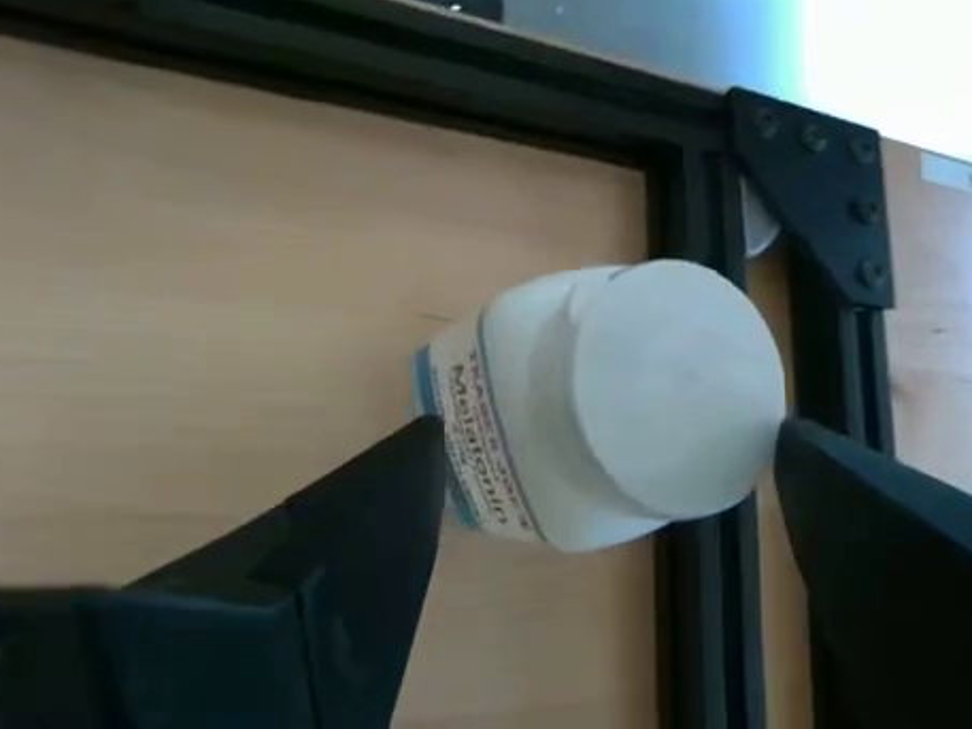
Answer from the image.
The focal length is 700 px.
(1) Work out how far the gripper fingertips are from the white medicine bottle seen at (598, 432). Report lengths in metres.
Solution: 0.012 m.
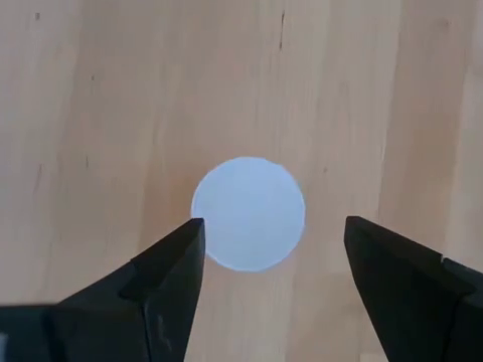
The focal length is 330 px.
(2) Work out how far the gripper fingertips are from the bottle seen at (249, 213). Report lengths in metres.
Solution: 0.020 m.
